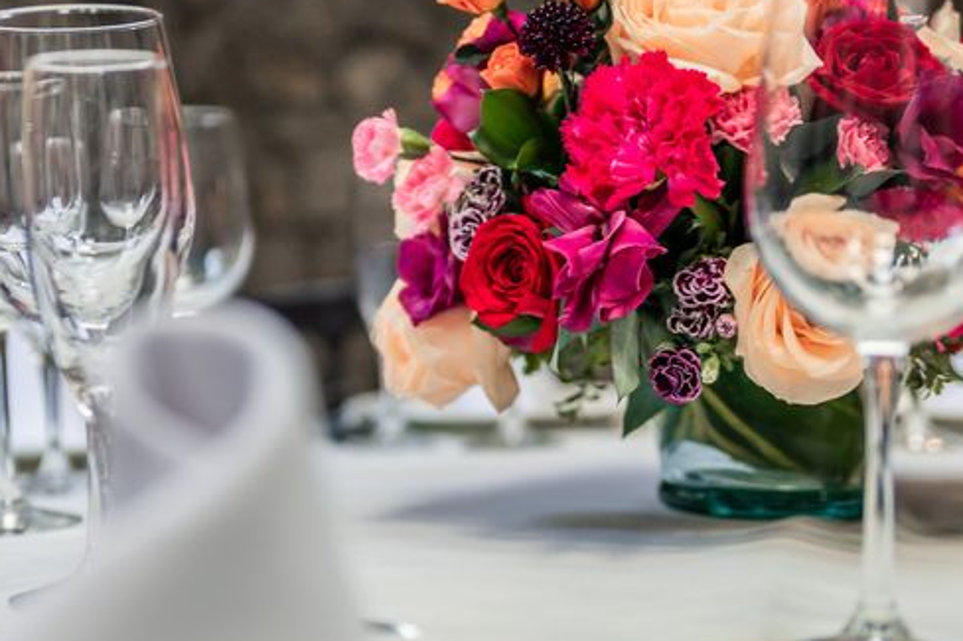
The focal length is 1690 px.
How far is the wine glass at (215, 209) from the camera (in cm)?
159.2
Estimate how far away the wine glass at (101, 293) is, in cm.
84.6
